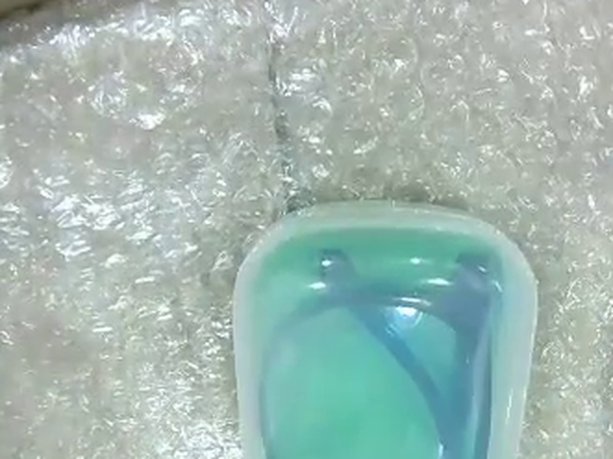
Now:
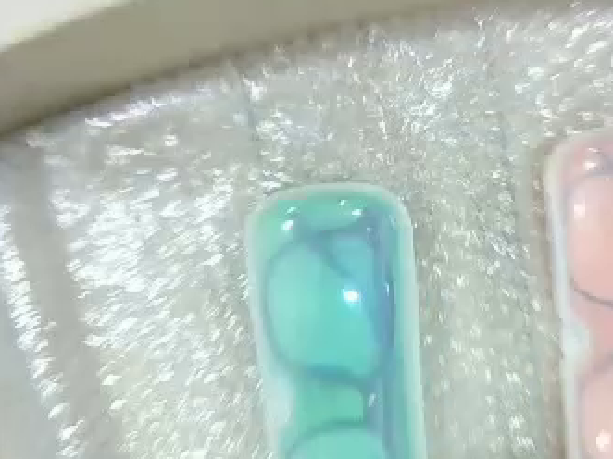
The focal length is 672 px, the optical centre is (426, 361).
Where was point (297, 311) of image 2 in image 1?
[318, 419]
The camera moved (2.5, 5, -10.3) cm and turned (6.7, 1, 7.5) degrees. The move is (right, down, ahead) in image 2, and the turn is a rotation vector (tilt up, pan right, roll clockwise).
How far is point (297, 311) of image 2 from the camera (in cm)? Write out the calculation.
Match in image 1: (318, 419)
Lens distortion: small
Corrected for the turn = (318, 419) rotated by (-6.7, -1, -7.5) degrees = (318, 514)
Disparity in y = 514 - 311 = 203 px
Pixels from centre = 514 - 361 = 153 px
Depth = (focal length * move down - pixels from centre * move ahead) / disparity = (672 * 5 - 153 * (-10.3)) / 203 = (3360 - (-1575.9)) / 203 = 4935.9 / 203 = 24.3 cm
